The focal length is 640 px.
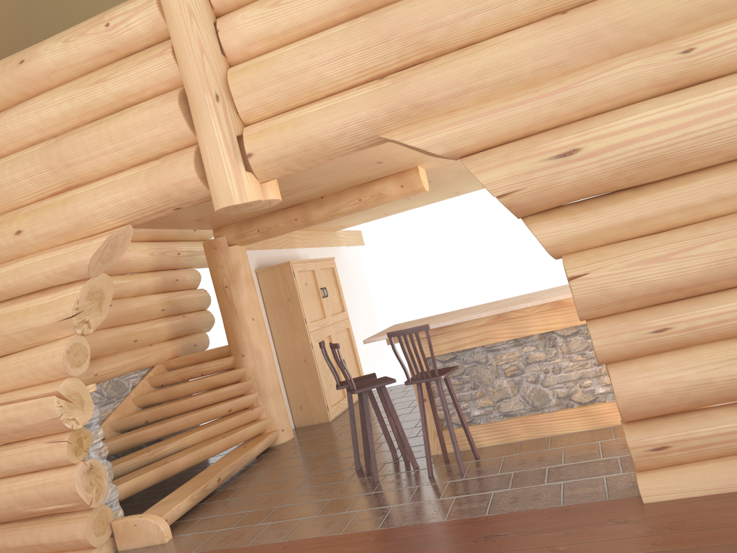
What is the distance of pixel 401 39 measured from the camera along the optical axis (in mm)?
4430

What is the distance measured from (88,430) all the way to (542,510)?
4.00 meters

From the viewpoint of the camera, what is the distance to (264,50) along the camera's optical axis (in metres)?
4.90

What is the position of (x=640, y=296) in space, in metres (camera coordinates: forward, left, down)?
(4.05, -1.73, 0.13)

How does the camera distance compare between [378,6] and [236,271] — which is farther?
[236,271]

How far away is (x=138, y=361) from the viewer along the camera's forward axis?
8.42 meters

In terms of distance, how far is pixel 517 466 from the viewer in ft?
17.4

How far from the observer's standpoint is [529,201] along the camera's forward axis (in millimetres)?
4211

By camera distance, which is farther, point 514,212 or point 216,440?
point 216,440

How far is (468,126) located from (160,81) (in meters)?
2.54

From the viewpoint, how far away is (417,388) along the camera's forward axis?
567 cm

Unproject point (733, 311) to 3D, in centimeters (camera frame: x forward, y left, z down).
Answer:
(388, -222, 21)

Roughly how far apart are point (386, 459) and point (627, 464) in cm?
254

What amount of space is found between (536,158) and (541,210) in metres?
0.38

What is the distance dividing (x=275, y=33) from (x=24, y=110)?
241 cm

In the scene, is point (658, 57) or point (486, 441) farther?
point (486, 441)

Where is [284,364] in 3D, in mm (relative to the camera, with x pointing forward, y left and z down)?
(9432, 1239, 1303)

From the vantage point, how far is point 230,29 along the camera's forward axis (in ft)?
15.9

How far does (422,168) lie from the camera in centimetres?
802

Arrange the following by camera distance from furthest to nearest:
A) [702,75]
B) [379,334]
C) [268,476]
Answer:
[268,476]
[379,334]
[702,75]

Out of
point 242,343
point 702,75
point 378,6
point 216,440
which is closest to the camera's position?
point 702,75

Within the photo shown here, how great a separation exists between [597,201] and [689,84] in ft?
2.94

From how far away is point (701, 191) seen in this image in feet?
13.1
